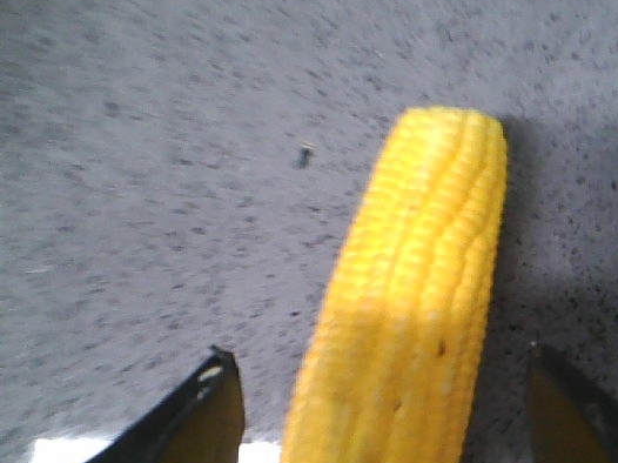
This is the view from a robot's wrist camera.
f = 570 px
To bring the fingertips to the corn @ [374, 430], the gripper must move 0 centimetres left, 3 centimetres down and 2 centimetres forward.
